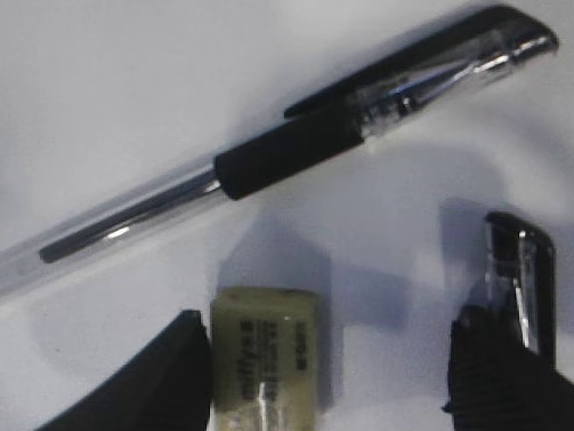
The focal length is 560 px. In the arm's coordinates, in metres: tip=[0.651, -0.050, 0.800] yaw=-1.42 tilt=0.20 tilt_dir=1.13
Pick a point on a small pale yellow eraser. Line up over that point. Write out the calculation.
Small pale yellow eraser: pixel (268, 369)
Going straight down, the gripper lands at: (327, 324)
Gap right in the image ≈ -0.011 m
Gap up in the image ≈ -0.006 m
Image right, in the arm's axes = (cos(yaw), sin(yaw)) = (cos(-1.42), sin(-1.42)) = (0.150, -0.989)
Image up, in the arm's axes = (-sin(yaw), cos(yaw)) = (0.989, 0.150)
Move = gap right × image right + gap up × image up = -0.011 × (0.150, -0.989) + (-0.006) × (0.989, 0.150) = (-0.008, 0.010) m
Target = tip + move = (0.651, -0.050) + (-0.008, 0.010) = (0.643, -0.040) m
Distance to move = √((-0.008)² + 0.010²) = 0.013 m
Lined up already (within 0.02 m)? 0.013 < 0.02, so yes
